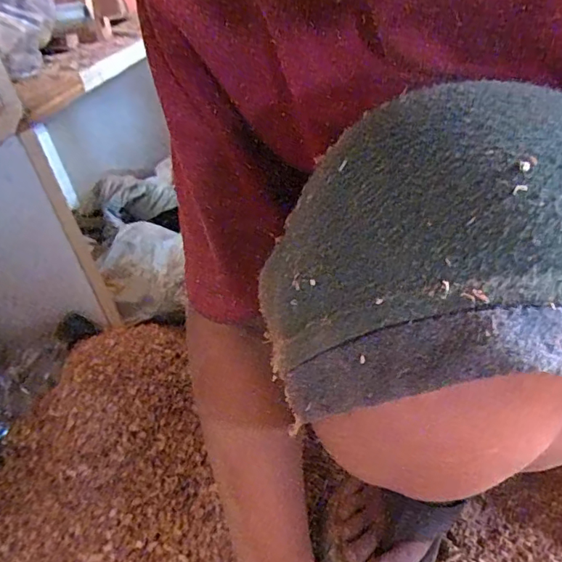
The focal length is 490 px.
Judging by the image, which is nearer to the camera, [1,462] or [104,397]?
[104,397]

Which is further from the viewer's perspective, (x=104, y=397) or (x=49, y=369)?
(x=49, y=369)

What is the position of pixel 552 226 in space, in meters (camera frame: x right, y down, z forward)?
(0.057, -0.010, 0.098)

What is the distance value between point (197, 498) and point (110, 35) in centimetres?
54.6

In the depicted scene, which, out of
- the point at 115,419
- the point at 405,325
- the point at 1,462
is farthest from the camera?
the point at 1,462

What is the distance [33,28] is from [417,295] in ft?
1.60

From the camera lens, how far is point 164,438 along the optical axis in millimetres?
465

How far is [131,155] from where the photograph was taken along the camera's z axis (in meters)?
0.99

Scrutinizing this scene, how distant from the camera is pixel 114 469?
450mm

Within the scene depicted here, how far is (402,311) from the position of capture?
0.11 metres

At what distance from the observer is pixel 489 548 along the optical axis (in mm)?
424

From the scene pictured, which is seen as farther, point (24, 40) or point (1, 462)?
point (1, 462)

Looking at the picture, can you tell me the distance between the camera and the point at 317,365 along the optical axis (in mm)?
122

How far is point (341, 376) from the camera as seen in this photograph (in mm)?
116

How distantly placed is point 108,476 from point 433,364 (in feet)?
1.41

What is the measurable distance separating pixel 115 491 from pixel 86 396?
92 millimetres

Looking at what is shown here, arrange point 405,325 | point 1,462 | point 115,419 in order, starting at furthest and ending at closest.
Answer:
1. point 1,462
2. point 115,419
3. point 405,325

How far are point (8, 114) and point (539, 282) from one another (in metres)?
0.45

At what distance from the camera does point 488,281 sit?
0.10m

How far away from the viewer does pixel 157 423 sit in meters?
0.47

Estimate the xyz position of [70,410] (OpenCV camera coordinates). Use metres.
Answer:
(-0.185, 0.121, 0.452)

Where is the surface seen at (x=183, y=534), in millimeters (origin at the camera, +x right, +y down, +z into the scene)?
(-85, 232, 432)

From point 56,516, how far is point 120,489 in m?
0.06
